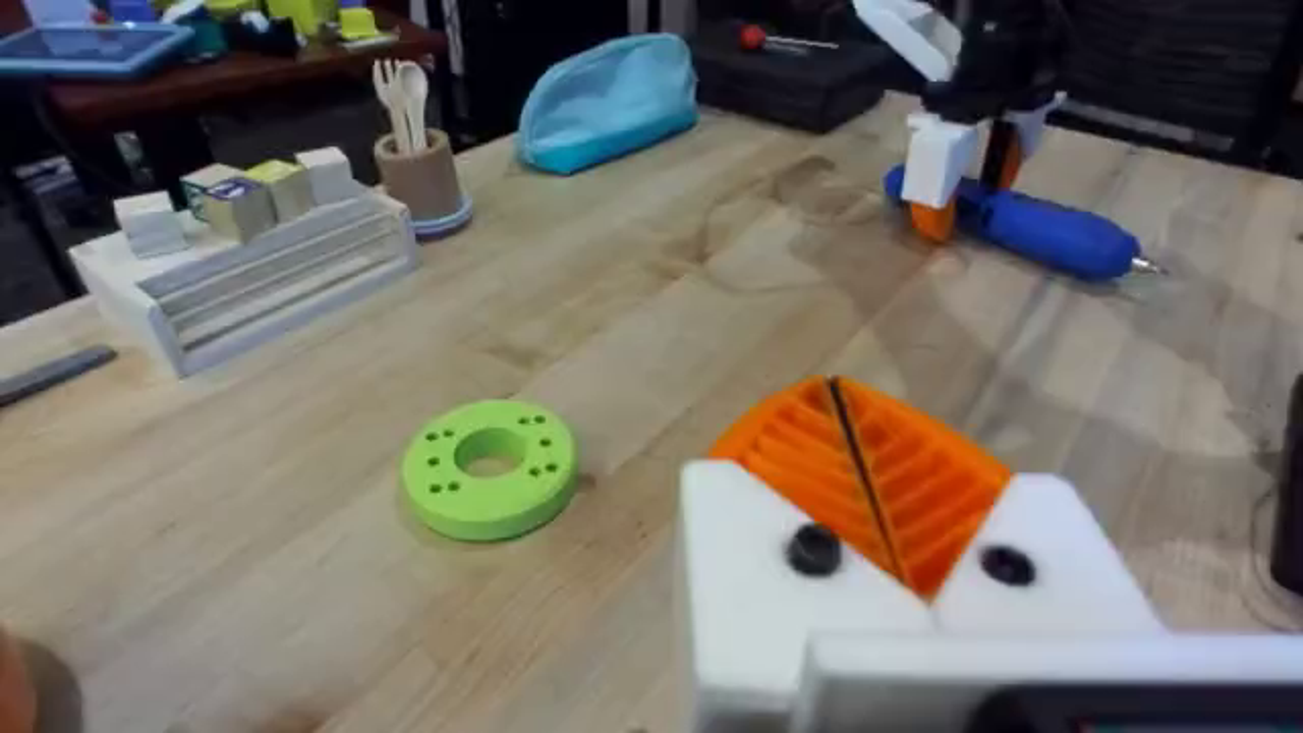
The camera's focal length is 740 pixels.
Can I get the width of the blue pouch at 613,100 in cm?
Approx. 9.8 centimetres

